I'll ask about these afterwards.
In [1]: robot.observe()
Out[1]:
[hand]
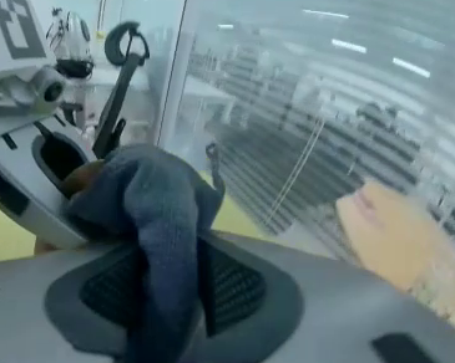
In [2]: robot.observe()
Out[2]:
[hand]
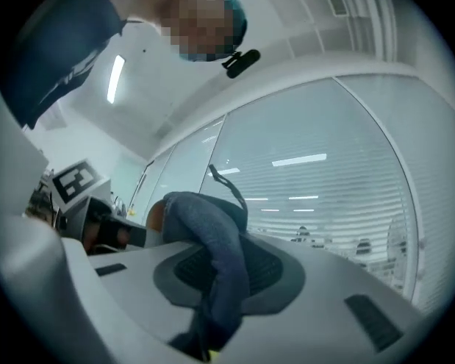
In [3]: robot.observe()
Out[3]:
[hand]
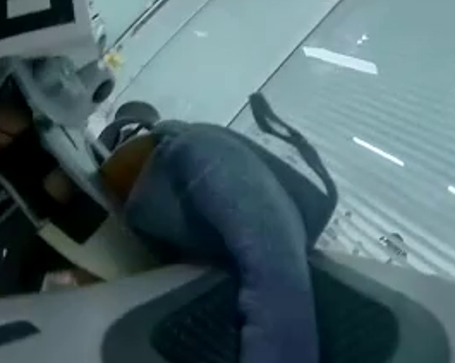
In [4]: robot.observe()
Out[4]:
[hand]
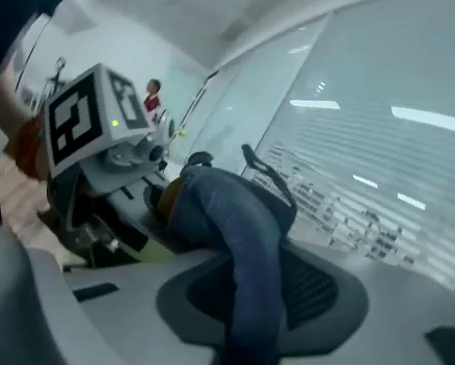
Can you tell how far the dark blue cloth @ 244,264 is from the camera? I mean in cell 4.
8.9 cm.
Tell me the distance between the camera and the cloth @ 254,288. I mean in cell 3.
9.2 cm.
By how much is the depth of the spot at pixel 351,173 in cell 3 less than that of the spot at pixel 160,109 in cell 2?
177.3 cm.
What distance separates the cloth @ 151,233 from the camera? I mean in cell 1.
9.5 cm.
